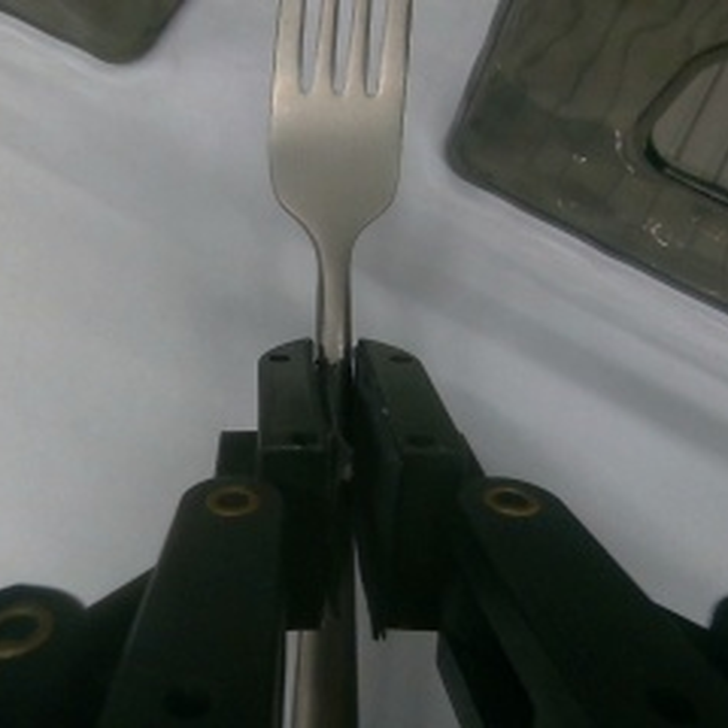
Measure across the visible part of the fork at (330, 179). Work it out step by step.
Actual size: about 2.0 cm
Edge pixels: (271, 176), (395, 183)
Size in the image = sqrt((395 - 271)^2 + (183 - 176)^2) = 124 px
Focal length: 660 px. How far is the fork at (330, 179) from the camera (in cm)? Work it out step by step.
Depth = focal length * actual size / size in the image = 660 * 2.0 / 124 = 10.6 cm
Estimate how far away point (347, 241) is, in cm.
9.8
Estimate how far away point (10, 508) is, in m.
0.14
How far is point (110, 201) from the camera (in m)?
0.16
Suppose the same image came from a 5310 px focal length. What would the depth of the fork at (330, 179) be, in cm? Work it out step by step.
Depth = focal length * actual size / size in the image = 5310 * 2.0 / 124 = 85.6 cm
